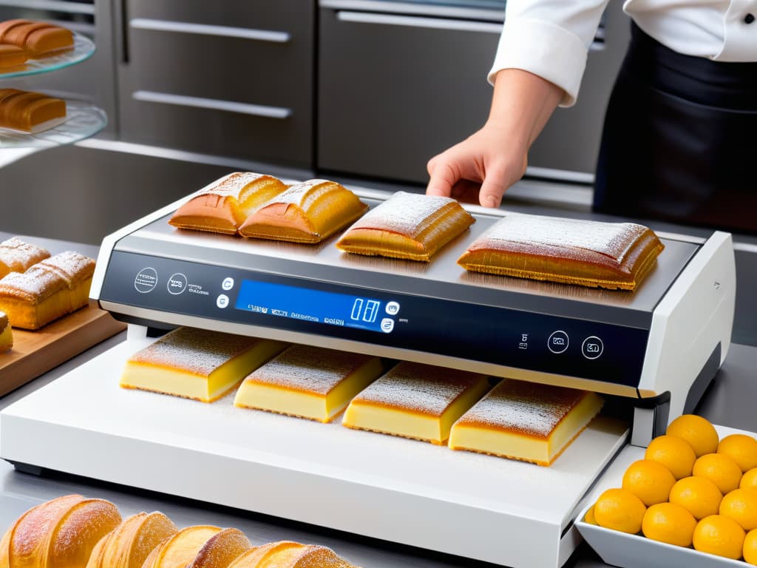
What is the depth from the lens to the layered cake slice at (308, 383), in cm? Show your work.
Edges: (234, 404), (381, 361)
Actual size across the view ~ 14.2 cm
Size in the image = sqrt((381 - 234)**2 + (404 - 361)**2) = 153 px
Focal length ~ 990 px
Depth = focal length * actual size / size in the image = 990 * 14.2 / 153 = 91.9 cm
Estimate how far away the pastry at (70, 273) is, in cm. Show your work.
Edges: (53, 255), (86, 305)
Actual size across the view ~ 7.4 cm
Size in the image = sqrt((86 - 53)**2 + (305 - 255)**2) = 60 px
Depth = focal length * actual size / size in the image = 990 * 7.4 / 60 = 122.1 cm
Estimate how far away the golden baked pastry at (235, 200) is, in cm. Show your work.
Edges: (169, 223), (287, 187)
Actual size across the view ~ 12.6 cm
Size in the image = sqrt((287 - 169)**2 + (223 - 187)**2) = 123 px
Depth = focal length * actual size / size in the image = 990 * 12.6 / 123 = 101.4 cm
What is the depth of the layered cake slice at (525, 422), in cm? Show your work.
Edges: (448, 447), (602, 400)
Actual size across the view ~ 13.8 cm
Size in the image = sqrt((602 - 448)**2 + (447 - 400)**2) = 161 px
Depth = focal length * actual size / size in the image = 990 * 13.8 / 161 = 84.9 cm
